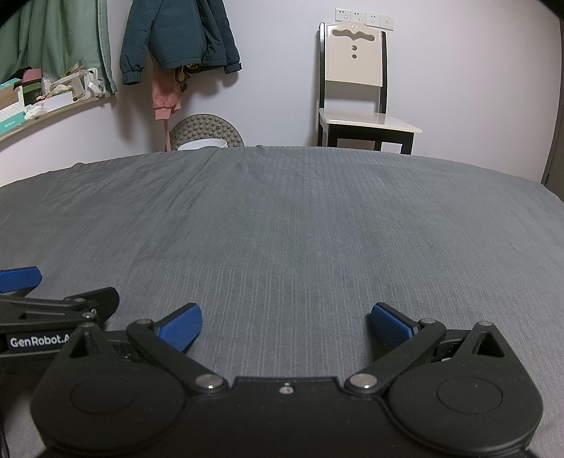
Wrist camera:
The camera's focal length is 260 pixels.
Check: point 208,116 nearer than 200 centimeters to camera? Yes.
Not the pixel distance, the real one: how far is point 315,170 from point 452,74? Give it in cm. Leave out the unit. 155.4
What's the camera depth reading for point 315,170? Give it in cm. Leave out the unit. 30.9
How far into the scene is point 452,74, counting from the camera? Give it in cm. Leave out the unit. 109.2
